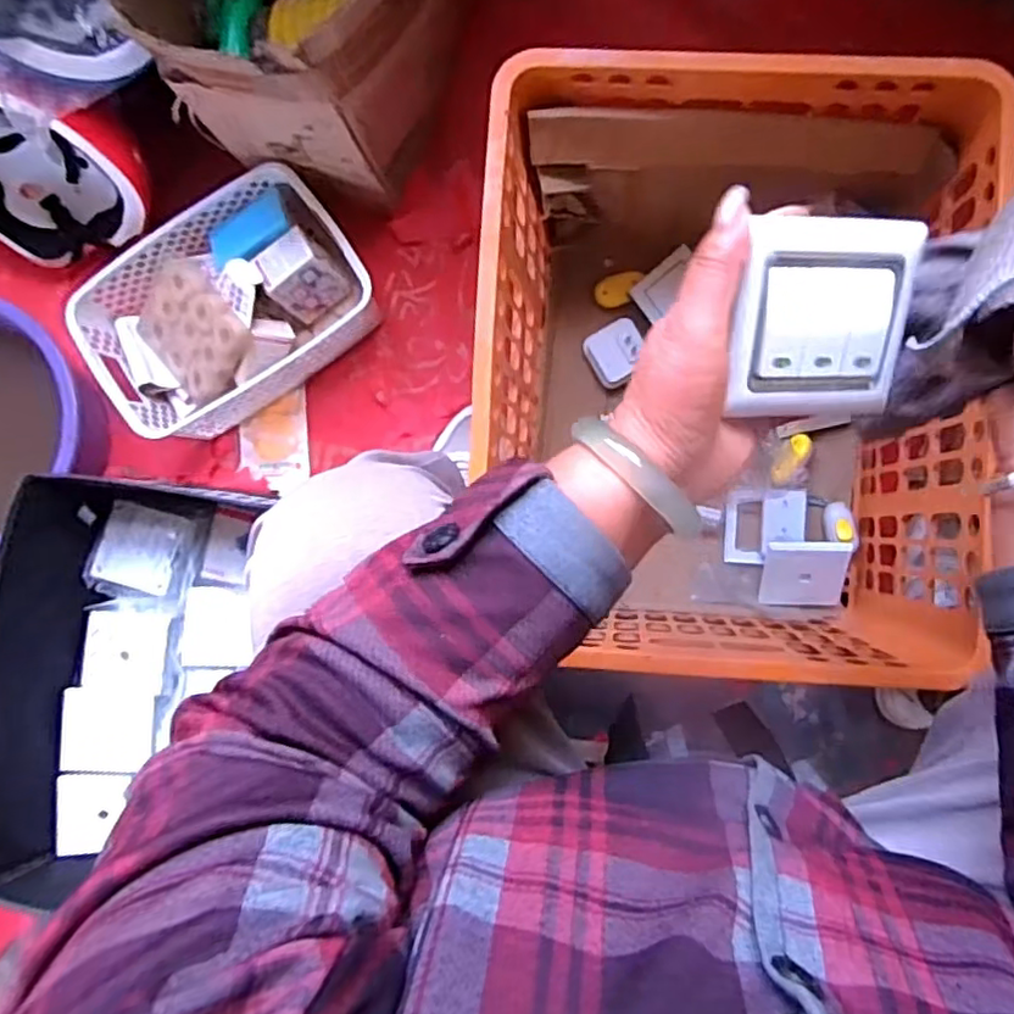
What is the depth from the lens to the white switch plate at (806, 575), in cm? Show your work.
Edge pixels: (760, 575), (848, 575)
Actual span across the view ≈ 9.3 cm
Apparent span = 848 - 760 = 88 px
Focal length ≈ 710 px
Depth = focal length × actual span / apparent span = 710 × 9.3 / 88 = 75.0 cm
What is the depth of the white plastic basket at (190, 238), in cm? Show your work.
Edge pixels: (101, 391), (343, 231)
Actual span across the view ≈ 32.1 cm
Apparent span = √((343 - 101)² + (391 - 231)²) = 290 px
Depth = focal length × actual span / apparent span = 710 × 32.1 / 290 = 78.6 cm
